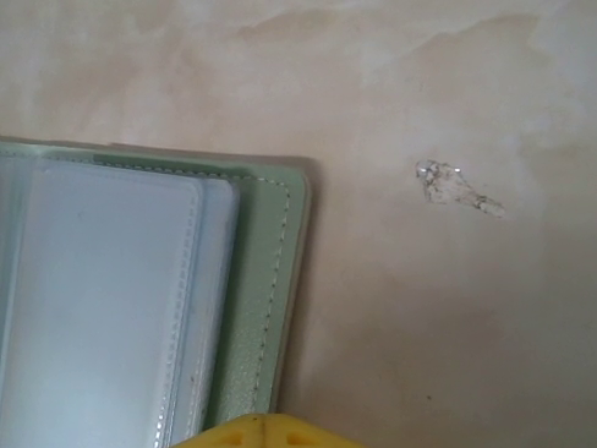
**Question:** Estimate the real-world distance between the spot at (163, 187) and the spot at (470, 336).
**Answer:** 6.6 centimeters

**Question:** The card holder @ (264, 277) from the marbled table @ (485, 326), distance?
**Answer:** 4.0 centimeters

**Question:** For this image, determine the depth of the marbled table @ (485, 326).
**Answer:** 8.3 centimeters

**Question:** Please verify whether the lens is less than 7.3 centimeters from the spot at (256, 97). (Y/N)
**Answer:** N

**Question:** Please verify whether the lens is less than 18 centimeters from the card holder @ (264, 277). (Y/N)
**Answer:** Y

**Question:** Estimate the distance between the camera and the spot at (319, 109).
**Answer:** 9.8 centimeters

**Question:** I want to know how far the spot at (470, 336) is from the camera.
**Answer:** 8.4 centimeters

